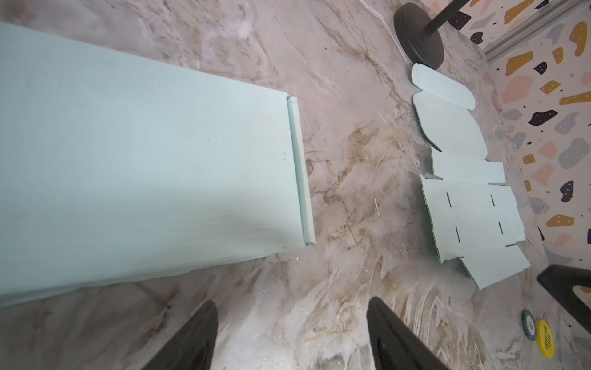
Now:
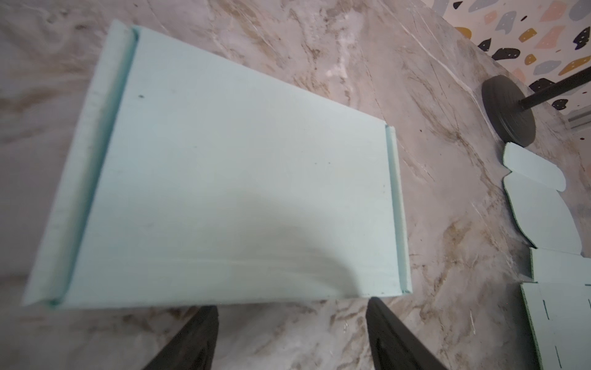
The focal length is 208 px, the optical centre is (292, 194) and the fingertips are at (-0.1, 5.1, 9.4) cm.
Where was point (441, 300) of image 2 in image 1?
[345, 188]
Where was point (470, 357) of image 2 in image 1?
[374, 232]
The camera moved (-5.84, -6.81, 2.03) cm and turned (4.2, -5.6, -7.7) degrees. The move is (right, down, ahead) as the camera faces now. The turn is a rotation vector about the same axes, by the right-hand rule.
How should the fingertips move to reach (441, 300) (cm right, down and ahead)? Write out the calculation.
Match in image 1: (345, 188)
Lens distortion: small, but non-square pixels can throw off triangulation
Depth ≈ 18.2 cm
Right of the camera ≈ 13.1 cm
Down from the camera ≈ 8.6 cm
Offset = (right, down, depth) - fingertips = (13.1, 8.6, 18.2) - (-0.1, 5.1, 9.4) = (13.2, 3.5, 8.8) cm
Would the fingertips close on that exact spot? no
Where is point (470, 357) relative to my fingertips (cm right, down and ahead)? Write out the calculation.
Match in image 1: (374, 232)
Lens distortion: small, but non-square pixels can throw off triangulation
Depth ≈ 18.2 cm
Right of the camera ≈ 15.8 cm
Down from the camera ≈ 13.3 cm
Offset = (right, down, depth) - fingertips = (15.8, 13.3, 18.2) - (-0.1, 5.1, 9.4) = (15.9, 8.2, 8.8) cm
Would the fingertips close on that exact spot? no
